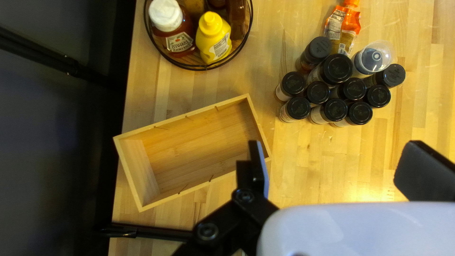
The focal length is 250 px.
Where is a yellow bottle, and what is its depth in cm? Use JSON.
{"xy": [214, 43], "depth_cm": 45.2}
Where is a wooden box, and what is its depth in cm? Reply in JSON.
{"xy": [180, 152], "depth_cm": 57.2}
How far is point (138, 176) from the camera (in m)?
0.48
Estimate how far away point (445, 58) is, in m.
0.57
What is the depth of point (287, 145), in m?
0.57
